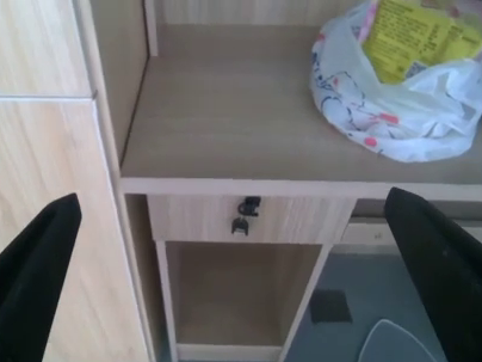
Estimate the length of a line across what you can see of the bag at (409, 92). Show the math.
Real span ≈ 23.6 cm
Opposite edges: (313, 54), (478, 120)
Span in the image = √((478 - 313)² + (120 - 54)²) = 178 px
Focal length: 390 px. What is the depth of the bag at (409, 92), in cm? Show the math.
Distance from the camera = focal length × real span / span in the image = 390 × 23.6 / 178 = 51.7 cm
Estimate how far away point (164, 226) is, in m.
0.585
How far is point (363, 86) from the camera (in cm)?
49.5
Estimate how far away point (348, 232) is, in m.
0.595
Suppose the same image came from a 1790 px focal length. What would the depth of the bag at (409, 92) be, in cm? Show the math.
Distance from the camera = focal length × real span / span in the image = 1790 × 23.6 / 178 = 237.3 cm
